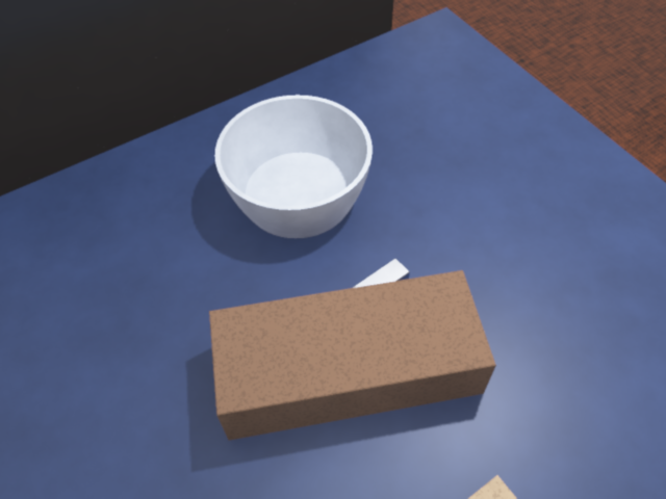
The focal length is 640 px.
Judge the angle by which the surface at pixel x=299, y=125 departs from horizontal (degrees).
75 degrees.
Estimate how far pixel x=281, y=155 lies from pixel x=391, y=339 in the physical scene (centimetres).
28.6 centimetres.
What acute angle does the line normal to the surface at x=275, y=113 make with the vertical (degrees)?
80 degrees.
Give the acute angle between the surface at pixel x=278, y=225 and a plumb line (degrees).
15 degrees.
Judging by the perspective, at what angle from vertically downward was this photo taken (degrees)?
35 degrees.
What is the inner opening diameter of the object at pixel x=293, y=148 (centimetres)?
14.6 centimetres.
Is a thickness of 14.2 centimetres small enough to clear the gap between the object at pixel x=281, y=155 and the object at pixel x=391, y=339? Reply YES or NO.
NO.
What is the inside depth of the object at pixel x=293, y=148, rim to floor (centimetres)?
6.5 centimetres.
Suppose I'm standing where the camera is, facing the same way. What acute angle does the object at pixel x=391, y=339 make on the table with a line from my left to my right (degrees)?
10 degrees.
